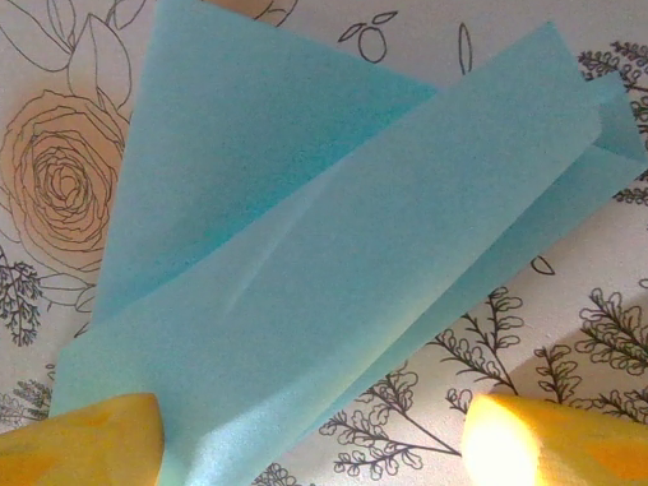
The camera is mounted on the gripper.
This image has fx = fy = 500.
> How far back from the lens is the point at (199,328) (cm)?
9.0
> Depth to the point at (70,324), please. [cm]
11.6
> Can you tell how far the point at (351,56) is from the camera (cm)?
8.0
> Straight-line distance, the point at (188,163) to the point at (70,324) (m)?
0.054
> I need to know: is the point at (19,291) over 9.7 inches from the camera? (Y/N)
N.
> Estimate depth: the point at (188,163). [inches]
3.6
